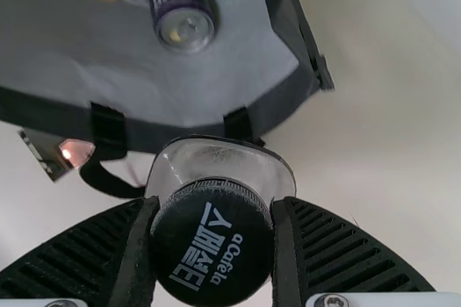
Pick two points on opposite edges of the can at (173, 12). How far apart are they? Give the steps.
True size ~ 5.2 cm
Endpoints: (152, 15), (209, 8)
Size in pixels = sqrt((209 - 152)**2 + (15 - 8)**2) = 57 px
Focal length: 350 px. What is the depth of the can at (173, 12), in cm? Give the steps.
Distance from the camera = focal length * true size / size in pixels = 350 * 5.2 / 57 = 31.9 cm
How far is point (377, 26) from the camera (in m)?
0.387
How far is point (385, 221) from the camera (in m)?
0.352
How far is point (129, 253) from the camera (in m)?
0.088
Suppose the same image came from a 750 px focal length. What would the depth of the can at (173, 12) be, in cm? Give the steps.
Distance from the camera = focal length * true size / size in pixels = 750 * 5.2 / 57 = 68.4 cm
